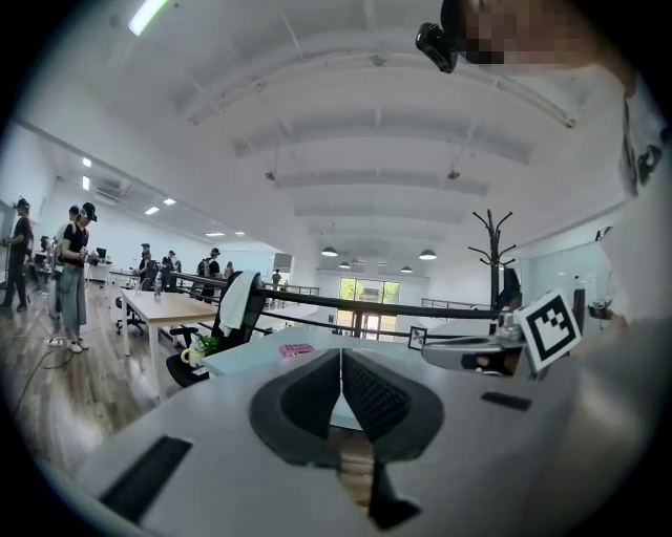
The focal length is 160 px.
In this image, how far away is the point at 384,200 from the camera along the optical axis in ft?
13.36

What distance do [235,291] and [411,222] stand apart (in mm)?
4940

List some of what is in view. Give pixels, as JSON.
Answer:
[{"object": "pink book", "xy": [296, 350]}]

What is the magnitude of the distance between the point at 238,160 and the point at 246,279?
3191 mm

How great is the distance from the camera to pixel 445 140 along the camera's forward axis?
184.2 cm

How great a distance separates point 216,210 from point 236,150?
1361 mm

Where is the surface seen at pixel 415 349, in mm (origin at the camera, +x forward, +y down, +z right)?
(896, 531, 504)

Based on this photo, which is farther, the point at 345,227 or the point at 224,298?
the point at 345,227

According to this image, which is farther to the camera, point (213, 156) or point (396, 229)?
point (396, 229)

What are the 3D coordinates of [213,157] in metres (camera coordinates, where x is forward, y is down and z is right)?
(2.146, -2.082, -2.325)

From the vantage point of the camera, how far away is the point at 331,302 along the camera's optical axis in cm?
129.6

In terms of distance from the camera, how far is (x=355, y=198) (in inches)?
165.92

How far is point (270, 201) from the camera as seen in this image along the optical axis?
401.5 cm

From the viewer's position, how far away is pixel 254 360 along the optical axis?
59.6cm

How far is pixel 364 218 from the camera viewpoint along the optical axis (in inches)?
189.52

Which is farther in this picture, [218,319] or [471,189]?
[471,189]

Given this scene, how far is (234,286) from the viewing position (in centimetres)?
111.7

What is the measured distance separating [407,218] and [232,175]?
4.65 meters
